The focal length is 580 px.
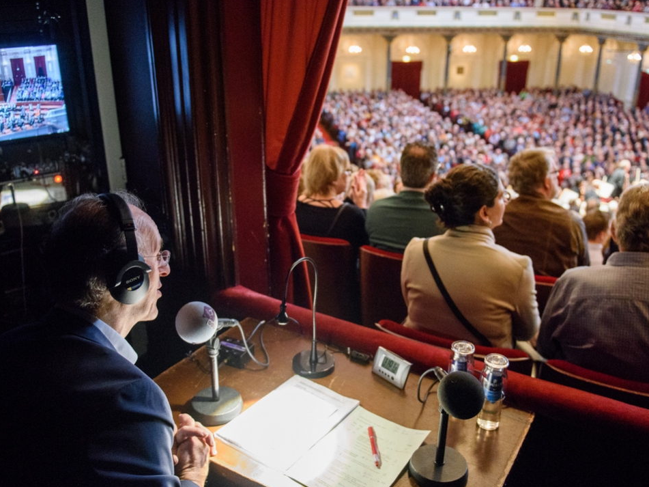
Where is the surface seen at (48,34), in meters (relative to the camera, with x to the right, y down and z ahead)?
(-1.10, -0.83, 2.33)

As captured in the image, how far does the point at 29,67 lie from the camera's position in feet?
7.54

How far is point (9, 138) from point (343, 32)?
1702 cm

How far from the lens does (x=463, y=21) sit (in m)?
18.4

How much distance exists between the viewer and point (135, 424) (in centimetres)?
111

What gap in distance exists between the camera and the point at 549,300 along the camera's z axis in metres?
2.03

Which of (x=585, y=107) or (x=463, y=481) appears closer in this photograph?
(x=463, y=481)

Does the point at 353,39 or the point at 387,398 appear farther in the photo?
the point at 353,39

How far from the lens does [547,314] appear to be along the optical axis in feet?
6.66

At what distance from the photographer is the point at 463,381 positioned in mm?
1226

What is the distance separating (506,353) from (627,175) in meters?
8.15

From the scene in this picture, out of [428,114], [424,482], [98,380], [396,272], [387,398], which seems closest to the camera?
[98,380]

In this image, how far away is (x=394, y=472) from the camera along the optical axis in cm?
144

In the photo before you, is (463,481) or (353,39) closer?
(463,481)

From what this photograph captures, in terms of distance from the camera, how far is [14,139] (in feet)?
7.59

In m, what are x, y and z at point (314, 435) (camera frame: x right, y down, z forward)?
(-0.03, 0.52, 1.58)

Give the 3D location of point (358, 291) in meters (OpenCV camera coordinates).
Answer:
(0.18, 0.25, 3.03)

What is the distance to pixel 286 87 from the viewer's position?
245 centimetres

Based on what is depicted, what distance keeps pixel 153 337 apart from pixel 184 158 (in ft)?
3.15

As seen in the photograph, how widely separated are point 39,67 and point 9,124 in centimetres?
26

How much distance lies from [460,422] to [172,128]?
1.54m

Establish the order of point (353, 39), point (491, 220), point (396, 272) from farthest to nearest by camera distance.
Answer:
point (353, 39), point (396, 272), point (491, 220)

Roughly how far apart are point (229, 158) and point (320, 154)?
2.27ft
